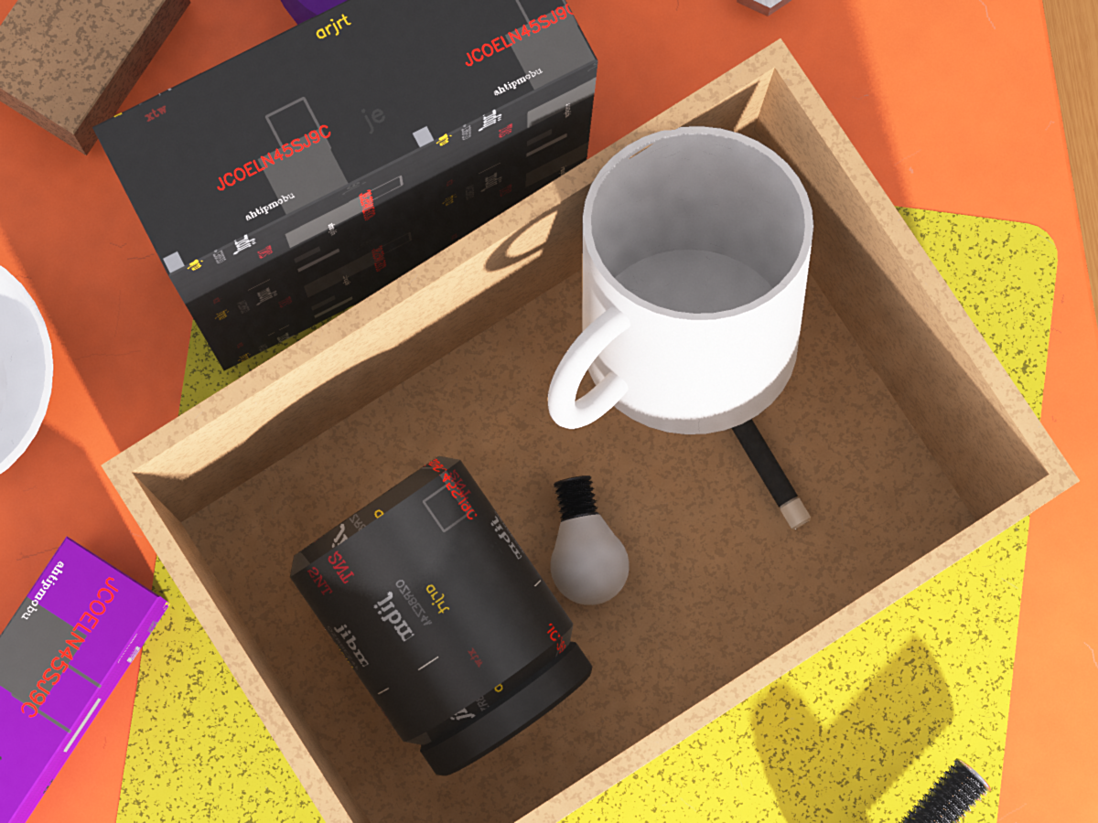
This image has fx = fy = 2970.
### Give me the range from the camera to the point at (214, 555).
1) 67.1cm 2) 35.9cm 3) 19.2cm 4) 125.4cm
4) 125.4cm

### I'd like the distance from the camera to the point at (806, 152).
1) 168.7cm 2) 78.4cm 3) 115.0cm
3) 115.0cm

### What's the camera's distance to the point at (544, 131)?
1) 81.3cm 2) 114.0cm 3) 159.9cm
2) 114.0cm

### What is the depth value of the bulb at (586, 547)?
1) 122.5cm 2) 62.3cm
1) 122.5cm

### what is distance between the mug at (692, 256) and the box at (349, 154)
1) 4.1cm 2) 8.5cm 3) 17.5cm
3) 17.5cm

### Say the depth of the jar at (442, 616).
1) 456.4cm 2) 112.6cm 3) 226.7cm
2) 112.6cm

